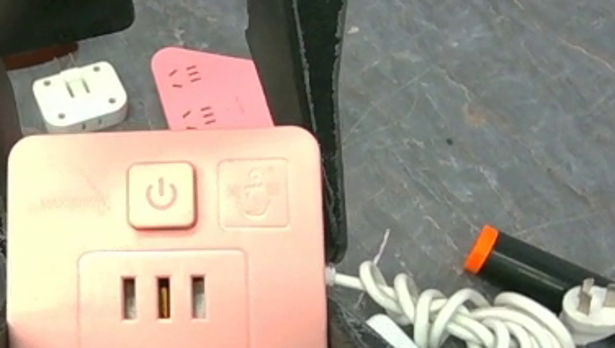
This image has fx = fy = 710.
Prompt: Which one's further back, the surface at (550,240) or the surface at (512,35)?
Response: the surface at (512,35)

Prompt: What's the camera depth reading for the surface at (74,5)? Report lengths in cm.
Response: 17.6 cm

Prompt: Identify the one closer to the camera: the surface at (130,304) or the surface at (494,120).
Response: the surface at (130,304)

Prompt: Is the surface at (422,18) less than 30 cm from the camera? Return a boolean.
Response: false

